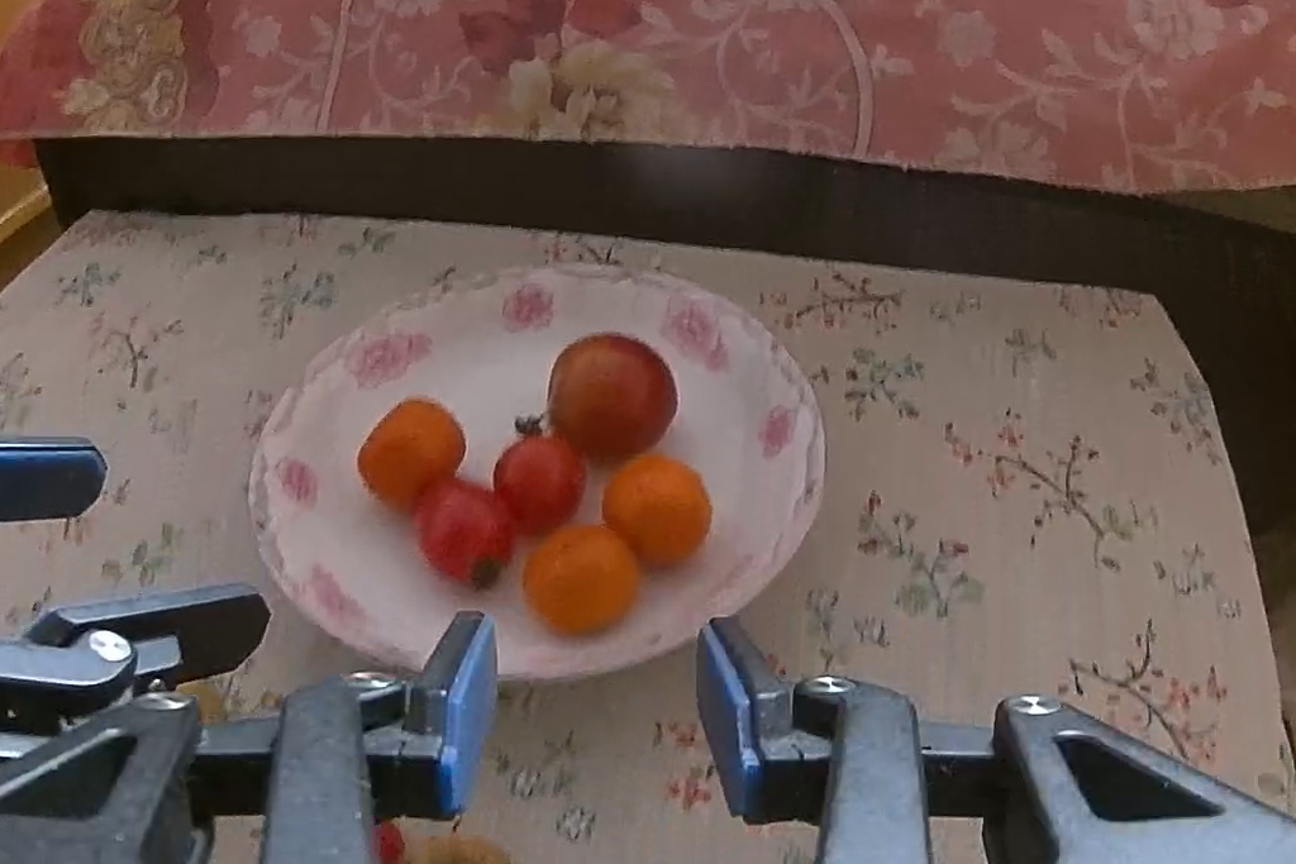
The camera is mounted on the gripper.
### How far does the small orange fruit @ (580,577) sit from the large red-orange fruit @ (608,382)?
About 7.0 cm

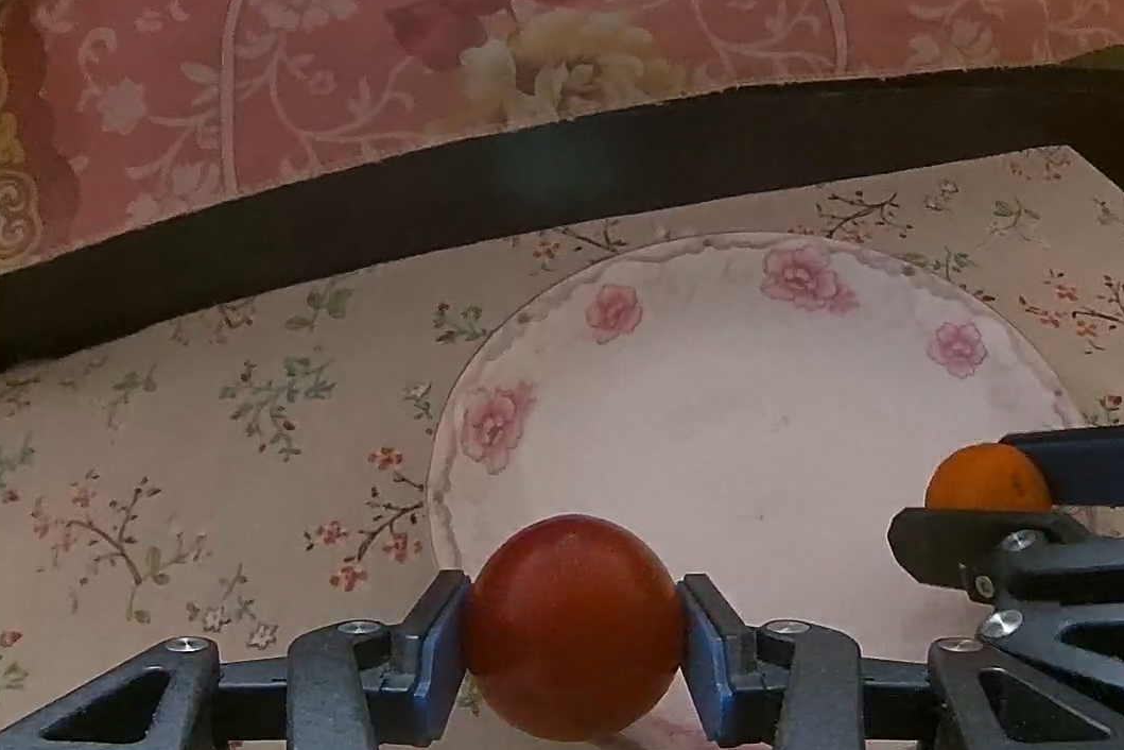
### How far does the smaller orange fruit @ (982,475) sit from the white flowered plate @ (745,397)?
About 9.2 cm

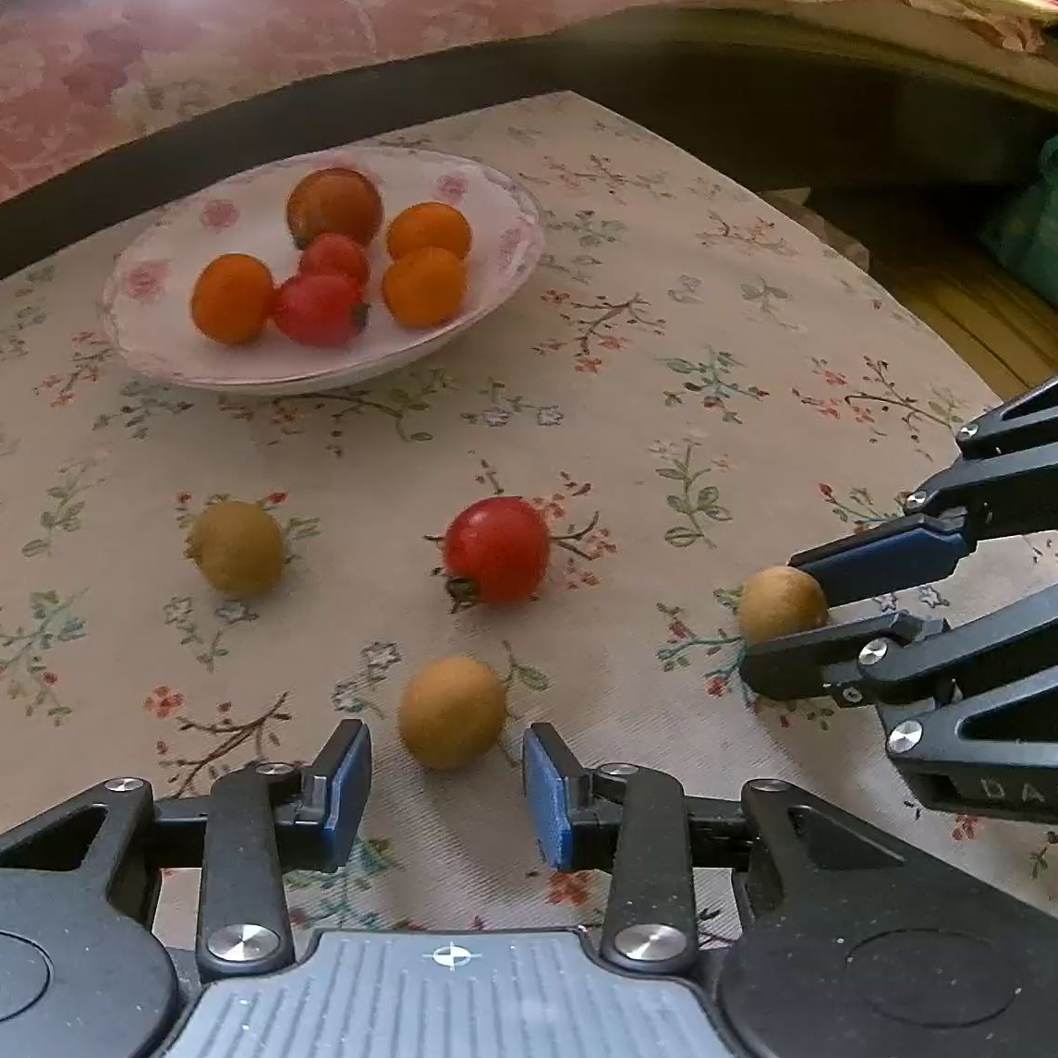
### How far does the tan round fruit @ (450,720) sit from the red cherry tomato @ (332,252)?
About 19.0 cm

